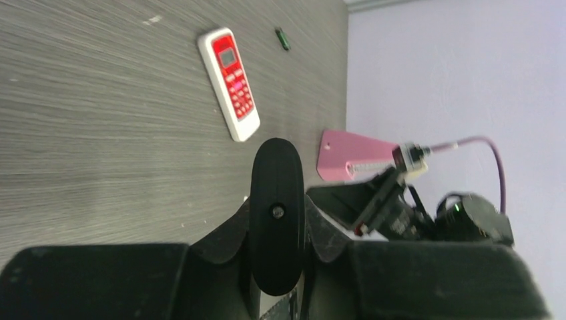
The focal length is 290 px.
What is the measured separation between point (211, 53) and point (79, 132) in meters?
0.161

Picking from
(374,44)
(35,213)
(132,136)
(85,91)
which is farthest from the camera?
(374,44)

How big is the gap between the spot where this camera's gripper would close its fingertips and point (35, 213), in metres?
0.167

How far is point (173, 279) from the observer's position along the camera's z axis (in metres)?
0.034

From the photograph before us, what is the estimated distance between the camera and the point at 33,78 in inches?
7.35

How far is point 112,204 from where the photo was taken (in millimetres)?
236

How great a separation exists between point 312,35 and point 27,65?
524 mm

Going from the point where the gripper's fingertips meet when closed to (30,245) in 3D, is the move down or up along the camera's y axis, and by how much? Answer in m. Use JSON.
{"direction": "down", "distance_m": 0.038}

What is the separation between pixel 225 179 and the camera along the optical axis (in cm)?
36.7

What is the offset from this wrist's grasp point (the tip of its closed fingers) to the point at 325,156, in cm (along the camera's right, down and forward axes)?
(9.9, -2.8, 50.3)

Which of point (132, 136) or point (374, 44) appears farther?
point (374, 44)

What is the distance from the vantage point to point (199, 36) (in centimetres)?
32.0

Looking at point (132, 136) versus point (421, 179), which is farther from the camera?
point (421, 179)

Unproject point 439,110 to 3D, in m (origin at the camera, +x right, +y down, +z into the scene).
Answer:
(0.423, -0.136, 0.773)

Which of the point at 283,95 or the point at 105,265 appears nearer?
the point at 105,265

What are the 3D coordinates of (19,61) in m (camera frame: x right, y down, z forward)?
(-0.166, -0.063, 0.181)

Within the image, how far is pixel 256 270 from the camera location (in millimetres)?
75

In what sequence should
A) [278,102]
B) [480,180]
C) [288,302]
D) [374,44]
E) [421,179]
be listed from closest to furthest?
[278,102] < [288,302] < [480,180] < [421,179] < [374,44]

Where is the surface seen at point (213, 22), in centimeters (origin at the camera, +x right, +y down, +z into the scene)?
(-8.2, -16.3, 33.8)

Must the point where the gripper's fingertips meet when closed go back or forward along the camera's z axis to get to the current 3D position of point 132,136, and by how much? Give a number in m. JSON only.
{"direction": "forward", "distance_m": 0.101}

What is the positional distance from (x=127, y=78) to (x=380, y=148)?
50.7cm

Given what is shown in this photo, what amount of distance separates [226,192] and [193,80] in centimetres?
14.2

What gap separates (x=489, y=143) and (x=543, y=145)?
0.111 metres

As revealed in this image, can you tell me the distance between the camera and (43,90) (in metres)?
0.192

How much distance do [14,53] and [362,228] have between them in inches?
14.65

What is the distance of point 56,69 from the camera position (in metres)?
0.198

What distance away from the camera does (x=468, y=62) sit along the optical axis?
2.443 ft
